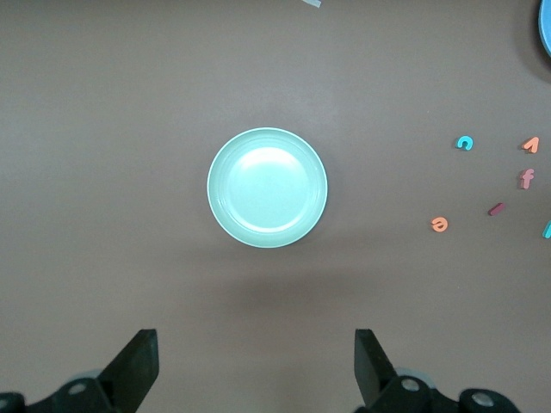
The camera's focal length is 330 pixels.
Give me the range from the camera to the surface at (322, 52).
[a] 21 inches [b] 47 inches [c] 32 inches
[a]
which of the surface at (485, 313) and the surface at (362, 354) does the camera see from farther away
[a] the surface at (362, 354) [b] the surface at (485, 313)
[b]
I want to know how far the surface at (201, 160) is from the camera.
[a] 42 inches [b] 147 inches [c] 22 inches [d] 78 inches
[c]
